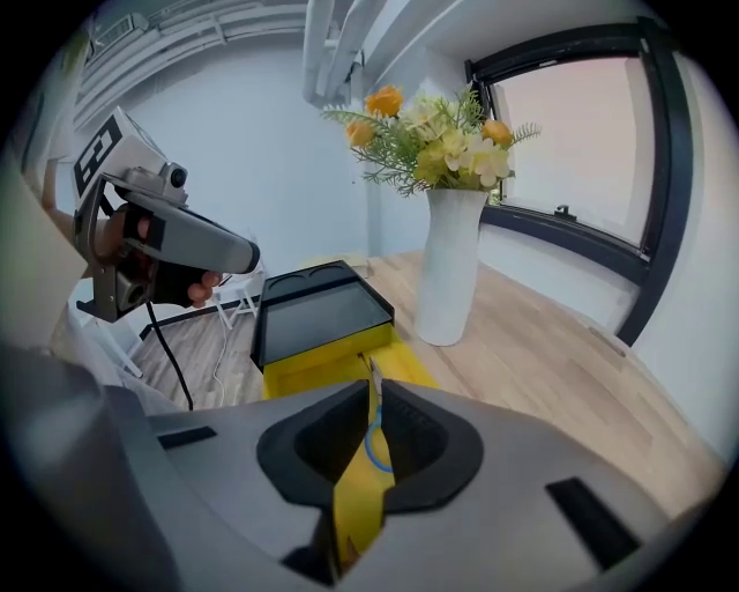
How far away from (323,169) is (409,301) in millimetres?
1686

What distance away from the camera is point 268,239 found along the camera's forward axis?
1.56 metres

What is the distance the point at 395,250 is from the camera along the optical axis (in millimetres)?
1405

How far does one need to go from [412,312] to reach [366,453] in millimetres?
273

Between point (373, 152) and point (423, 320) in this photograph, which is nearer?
point (373, 152)

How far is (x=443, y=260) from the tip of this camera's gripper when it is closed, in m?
0.18

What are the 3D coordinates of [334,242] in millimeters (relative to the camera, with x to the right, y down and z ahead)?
(-401, -567, 1794)

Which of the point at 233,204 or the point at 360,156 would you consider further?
the point at 233,204

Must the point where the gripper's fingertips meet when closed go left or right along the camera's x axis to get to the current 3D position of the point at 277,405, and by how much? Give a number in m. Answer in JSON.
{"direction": "left", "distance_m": 0.030}

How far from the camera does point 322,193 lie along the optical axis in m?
1.53

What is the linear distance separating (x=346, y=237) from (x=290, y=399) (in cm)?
188.7

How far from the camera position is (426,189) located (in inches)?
7.20

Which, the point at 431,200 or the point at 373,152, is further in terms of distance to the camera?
the point at 431,200

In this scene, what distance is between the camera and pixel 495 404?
0.598ft

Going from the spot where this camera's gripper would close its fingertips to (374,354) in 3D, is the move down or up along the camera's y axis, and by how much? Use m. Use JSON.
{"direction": "down", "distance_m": 0.041}

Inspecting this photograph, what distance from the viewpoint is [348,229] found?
1778mm

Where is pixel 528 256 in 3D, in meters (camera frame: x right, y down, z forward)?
(0.766, -0.192, 0.674)

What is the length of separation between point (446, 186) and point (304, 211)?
1726 mm

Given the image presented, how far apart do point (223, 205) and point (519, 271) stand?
2.34m

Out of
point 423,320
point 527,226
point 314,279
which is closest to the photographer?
point 423,320

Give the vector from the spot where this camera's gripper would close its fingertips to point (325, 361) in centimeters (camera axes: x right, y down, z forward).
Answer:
(-6.3, 4.6, 14.0)

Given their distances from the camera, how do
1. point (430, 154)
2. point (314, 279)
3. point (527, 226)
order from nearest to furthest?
point (430, 154) < point (314, 279) < point (527, 226)

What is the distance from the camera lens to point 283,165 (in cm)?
129.4

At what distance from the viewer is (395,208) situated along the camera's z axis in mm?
1227

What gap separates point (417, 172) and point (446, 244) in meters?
0.09

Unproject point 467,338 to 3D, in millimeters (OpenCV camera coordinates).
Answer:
(174, 78, 291)

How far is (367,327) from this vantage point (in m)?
0.25
